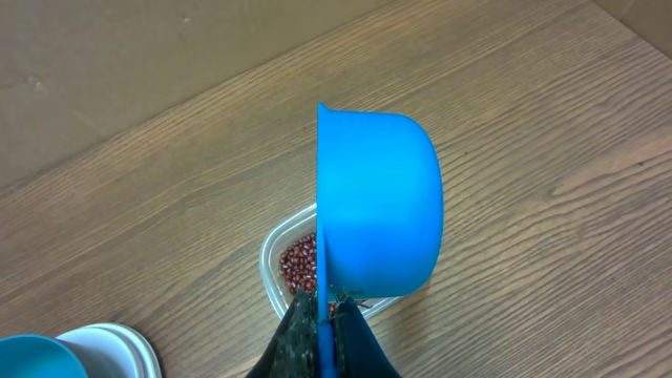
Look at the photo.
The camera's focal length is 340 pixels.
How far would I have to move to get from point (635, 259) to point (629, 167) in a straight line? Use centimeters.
11.1cm

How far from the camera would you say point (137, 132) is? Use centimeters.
50.1cm

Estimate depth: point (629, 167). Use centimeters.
39.6cm

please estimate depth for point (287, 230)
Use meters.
0.344m

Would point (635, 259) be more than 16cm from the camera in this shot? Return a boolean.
true

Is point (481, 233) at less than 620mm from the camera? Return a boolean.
true

